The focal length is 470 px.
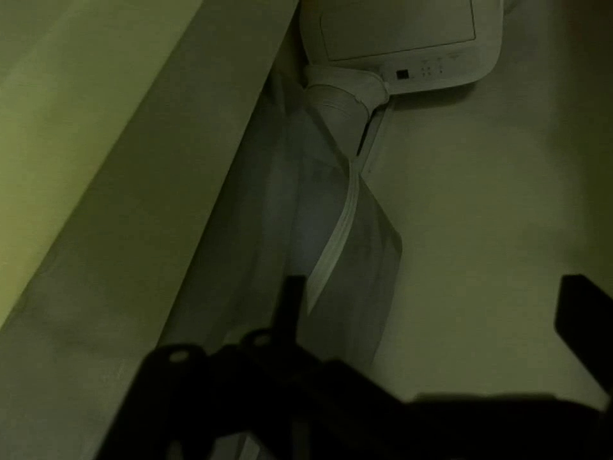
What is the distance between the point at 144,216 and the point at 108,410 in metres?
0.137

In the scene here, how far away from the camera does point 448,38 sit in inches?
34.67

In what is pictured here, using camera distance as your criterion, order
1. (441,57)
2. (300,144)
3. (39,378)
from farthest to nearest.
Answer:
(441,57)
(300,144)
(39,378)

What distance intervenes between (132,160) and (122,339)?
0.422ft

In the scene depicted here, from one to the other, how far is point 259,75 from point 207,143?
12.8 cm

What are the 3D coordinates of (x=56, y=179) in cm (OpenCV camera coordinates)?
(-17.2, -3.5, 34.1)

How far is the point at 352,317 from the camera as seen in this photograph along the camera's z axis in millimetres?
688

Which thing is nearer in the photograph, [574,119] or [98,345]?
[98,345]

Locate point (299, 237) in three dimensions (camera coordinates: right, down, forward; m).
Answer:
(-0.008, 0.009, 0.575)

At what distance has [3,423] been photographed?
27.2 cm

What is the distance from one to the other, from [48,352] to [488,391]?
616 millimetres

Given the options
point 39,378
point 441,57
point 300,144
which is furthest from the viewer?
point 441,57

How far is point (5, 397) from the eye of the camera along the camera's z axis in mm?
273

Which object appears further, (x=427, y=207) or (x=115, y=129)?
(x=427, y=207)

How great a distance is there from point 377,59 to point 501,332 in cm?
57.7

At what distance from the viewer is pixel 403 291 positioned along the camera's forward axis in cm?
83.1

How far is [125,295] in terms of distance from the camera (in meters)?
0.344

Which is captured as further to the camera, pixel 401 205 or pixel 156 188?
pixel 401 205

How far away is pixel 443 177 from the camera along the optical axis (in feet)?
3.096

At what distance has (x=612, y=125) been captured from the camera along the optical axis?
0.879m

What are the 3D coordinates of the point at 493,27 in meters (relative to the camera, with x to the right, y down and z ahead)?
(0.352, -0.381, 0.858)

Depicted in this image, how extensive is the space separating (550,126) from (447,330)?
49.2cm

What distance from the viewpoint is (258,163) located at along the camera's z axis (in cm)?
50.6
